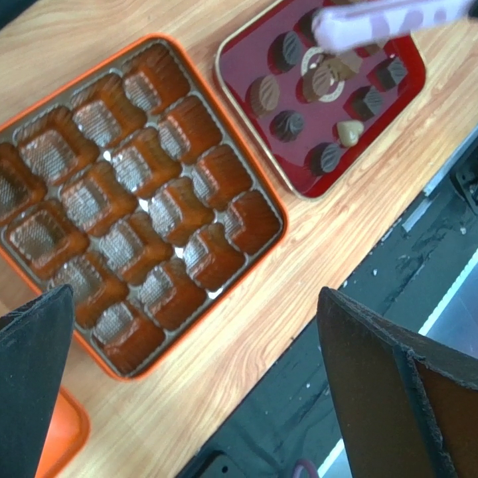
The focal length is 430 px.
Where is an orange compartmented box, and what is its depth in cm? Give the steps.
Pixel: (113, 190)
Edge pixels: (44, 99), (221, 297)
Apparent span = √((221 − 44)² + (297 − 99)²) = 266 px
True span ≈ 18.1 cm
Distance from the camera = focal length × true span / apparent span = 430 × 18.1 / 266 = 29.3 cm
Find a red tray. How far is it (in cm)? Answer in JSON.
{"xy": [242, 62], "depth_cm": 39.1}
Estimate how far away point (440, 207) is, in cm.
51.0
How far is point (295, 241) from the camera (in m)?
0.420
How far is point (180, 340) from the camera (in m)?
0.303
